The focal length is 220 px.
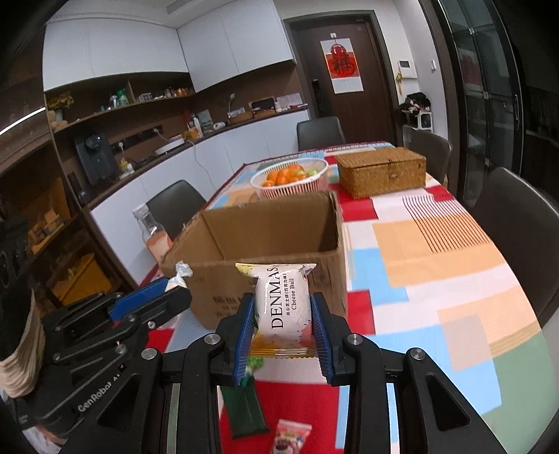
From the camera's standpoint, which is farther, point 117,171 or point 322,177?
point 117,171

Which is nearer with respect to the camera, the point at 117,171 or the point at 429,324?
the point at 429,324

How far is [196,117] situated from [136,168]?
3.964 ft

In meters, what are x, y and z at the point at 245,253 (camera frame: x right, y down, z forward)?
(-0.071, 0.024, 0.404)

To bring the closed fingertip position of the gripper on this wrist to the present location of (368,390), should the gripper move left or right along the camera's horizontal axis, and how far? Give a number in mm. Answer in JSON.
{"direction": "right", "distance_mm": 24}

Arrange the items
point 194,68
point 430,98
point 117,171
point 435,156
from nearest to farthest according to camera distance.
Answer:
1. point 435,156
2. point 117,171
3. point 430,98
4. point 194,68

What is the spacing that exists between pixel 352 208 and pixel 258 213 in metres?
0.283

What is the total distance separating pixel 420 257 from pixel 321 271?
10.29 inches

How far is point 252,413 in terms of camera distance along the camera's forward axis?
7.87 inches

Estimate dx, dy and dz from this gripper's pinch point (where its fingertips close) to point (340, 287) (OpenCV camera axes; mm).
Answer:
(59, 12, 85)

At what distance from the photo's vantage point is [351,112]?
6.627ft

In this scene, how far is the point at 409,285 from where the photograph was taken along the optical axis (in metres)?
0.305

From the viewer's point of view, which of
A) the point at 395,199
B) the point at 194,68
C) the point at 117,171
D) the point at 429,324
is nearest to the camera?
the point at 429,324

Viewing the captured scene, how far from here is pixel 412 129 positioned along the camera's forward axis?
1.638 metres

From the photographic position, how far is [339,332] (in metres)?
0.078

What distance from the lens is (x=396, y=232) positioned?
0.417 m

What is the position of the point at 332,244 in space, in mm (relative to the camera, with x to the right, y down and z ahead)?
(83, 6, 357)

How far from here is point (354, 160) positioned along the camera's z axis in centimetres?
56.3

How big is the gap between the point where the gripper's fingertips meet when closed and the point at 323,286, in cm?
9.5

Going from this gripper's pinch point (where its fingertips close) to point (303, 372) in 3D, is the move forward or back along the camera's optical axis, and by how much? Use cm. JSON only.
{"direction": "forward", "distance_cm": 11.5}

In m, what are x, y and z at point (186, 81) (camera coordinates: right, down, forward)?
(-1.061, -1.765, 1.719)

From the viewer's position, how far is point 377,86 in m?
1.755

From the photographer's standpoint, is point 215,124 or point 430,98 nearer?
point 430,98

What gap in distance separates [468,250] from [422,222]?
0.433ft

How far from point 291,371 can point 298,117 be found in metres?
2.010

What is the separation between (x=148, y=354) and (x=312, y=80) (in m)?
2.562

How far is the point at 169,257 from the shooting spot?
27.4 cm
